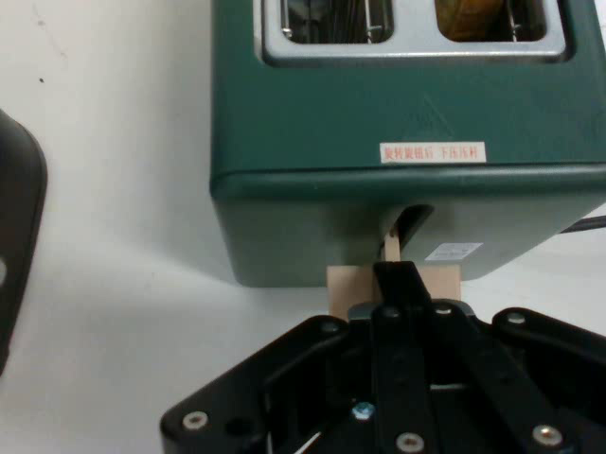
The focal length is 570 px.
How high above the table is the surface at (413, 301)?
Measured up from the table, the surface at (413, 301) is at 15.2 cm.
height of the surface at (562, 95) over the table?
Relative to the table, the height of the surface at (562, 95) is 15.8 cm.
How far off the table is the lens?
The camera is 30.4 cm above the table.
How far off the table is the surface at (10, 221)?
Measured up from the table, the surface at (10, 221) is at 3.2 cm.
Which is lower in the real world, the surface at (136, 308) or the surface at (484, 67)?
The one that's lower is the surface at (136, 308).
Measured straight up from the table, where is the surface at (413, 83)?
Relative to the table, the height of the surface at (413, 83) is 15.9 cm.
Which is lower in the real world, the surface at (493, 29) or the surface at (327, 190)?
The one that's lower is the surface at (493, 29).
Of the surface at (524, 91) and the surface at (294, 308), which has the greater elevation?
Of the surface at (524, 91) and the surface at (294, 308), the surface at (524, 91) is higher.
